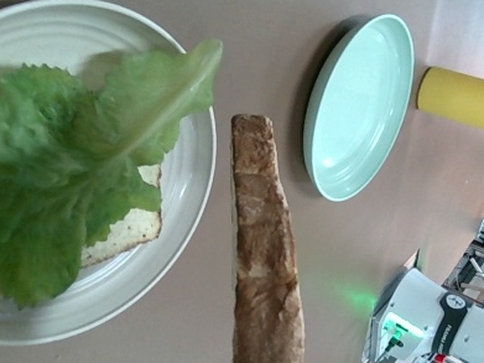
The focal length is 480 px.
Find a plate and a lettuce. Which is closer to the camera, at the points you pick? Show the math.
Plate: at (359, 98), depth ≈ 53.8 cm
Lettuce: at (20, 181), depth ≈ 23.9 cm
Compare the depths: 23.9 < 53.8
Closer to the camera: lettuce
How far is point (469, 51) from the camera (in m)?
0.80
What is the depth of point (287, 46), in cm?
41.0
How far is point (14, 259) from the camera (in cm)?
24.9
